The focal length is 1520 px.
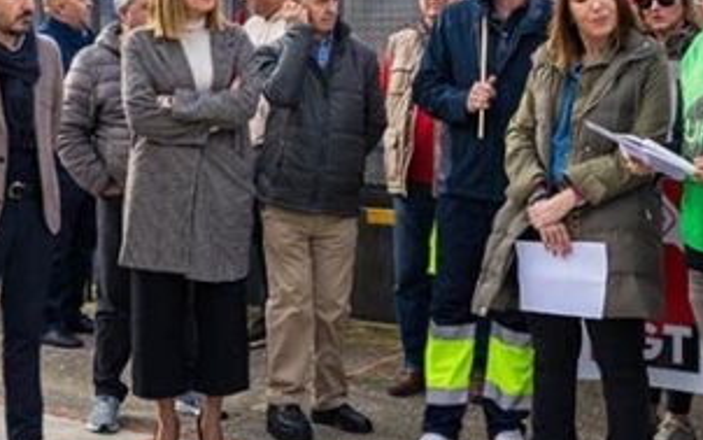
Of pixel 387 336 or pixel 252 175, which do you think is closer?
pixel 252 175

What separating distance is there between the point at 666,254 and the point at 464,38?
116 cm

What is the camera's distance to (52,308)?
8236 mm

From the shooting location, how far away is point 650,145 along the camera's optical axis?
4.69 metres

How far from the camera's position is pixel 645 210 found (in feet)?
17.1

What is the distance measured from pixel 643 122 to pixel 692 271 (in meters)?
0.58

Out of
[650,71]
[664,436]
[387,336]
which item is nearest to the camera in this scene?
[650,71]

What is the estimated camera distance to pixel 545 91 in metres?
5.36

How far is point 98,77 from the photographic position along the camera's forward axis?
6546 millimetres

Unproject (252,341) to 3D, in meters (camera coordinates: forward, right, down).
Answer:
(8.28, -0.53, 0.65)

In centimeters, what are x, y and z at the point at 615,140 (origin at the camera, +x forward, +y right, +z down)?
(489, 85, -25)

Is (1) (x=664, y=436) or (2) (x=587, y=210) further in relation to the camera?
(1) (x=664, y=436)

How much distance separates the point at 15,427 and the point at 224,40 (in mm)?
1657

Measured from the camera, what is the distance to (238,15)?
28.6 ft

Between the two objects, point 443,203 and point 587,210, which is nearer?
point 587,210

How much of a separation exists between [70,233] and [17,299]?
105 inches

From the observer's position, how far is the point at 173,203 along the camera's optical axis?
225 inches

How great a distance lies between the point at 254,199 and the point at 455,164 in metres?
0.97

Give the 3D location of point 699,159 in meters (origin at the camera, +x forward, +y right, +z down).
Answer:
(4.56, 1.04, -0.18)

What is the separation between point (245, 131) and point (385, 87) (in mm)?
1723

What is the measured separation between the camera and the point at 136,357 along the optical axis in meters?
5.87

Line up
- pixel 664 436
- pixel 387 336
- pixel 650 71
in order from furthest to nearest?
pixel 387 336
pixel 664 436
pixel 650 71

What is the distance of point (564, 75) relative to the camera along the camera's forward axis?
210 inches
